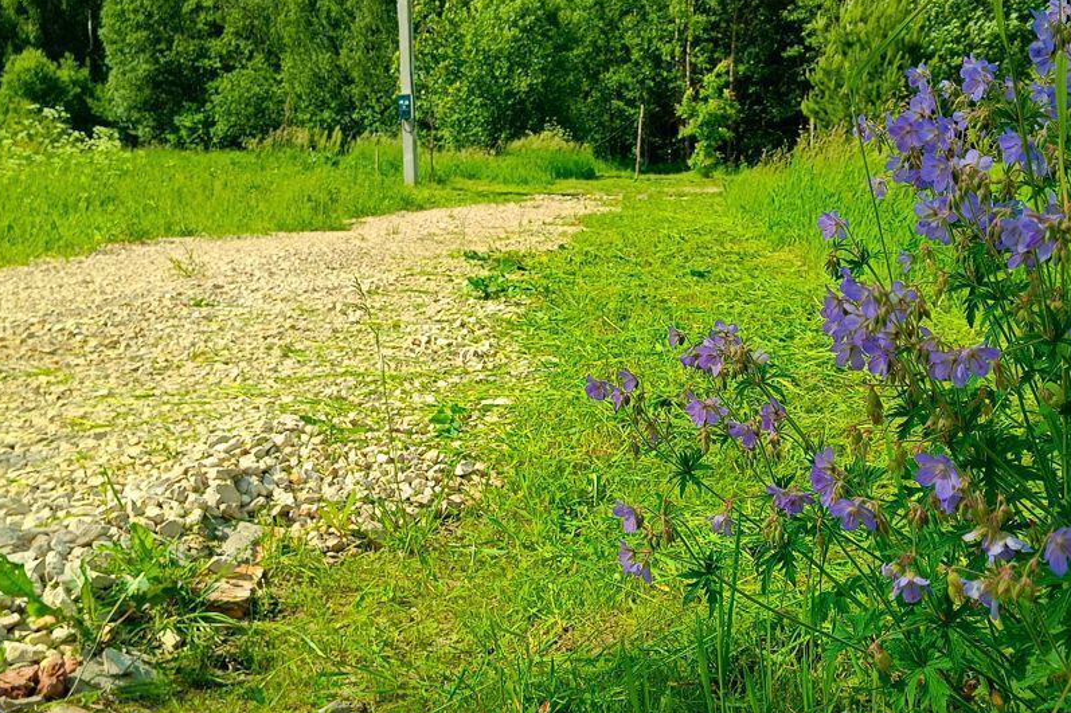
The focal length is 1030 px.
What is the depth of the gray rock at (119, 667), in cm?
205.3
